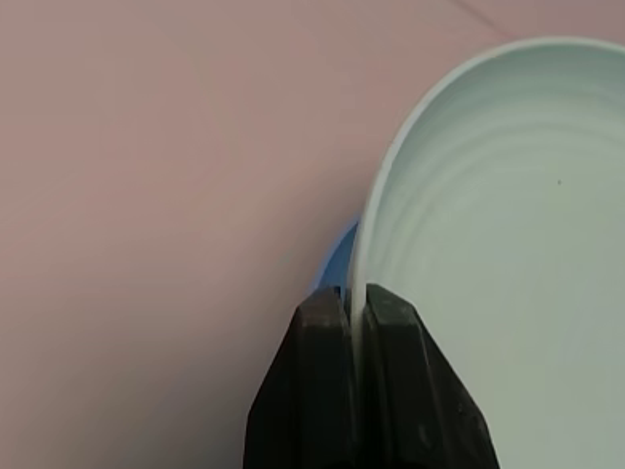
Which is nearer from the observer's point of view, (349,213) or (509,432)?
(509,432)

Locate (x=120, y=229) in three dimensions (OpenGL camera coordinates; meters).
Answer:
(-0.071, 0.002, -0.230)

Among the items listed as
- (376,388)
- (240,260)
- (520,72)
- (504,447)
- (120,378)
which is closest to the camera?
(376,388)

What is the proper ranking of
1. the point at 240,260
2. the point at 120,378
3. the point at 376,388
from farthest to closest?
the point at 240,260 > the point at 120,378 > the point at 376,388

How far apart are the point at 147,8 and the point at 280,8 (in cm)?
6.9

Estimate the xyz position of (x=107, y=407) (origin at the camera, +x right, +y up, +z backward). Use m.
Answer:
(-0.065, -0.055, -0.196)

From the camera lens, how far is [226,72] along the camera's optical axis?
0.950ft

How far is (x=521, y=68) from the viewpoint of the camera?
167 mm

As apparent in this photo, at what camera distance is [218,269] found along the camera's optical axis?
0.767 feet

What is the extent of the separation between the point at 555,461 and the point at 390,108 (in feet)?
0.663

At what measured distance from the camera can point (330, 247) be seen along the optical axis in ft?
0.835

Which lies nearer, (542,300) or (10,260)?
(542,300)

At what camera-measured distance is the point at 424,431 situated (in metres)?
0.078

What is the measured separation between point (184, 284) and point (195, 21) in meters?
0.143

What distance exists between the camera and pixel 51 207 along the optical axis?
22.7 centimetres

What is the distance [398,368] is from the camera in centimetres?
8.9

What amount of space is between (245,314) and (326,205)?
64 millimetres

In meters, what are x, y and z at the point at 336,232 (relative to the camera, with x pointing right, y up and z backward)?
(0.010, 0.001, -0.260)

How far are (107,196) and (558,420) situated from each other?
0.172 m

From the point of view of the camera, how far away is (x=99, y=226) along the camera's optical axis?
0.228m

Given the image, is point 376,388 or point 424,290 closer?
point 376,388

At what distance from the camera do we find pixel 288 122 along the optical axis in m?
0.285

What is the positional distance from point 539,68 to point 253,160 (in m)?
0.131
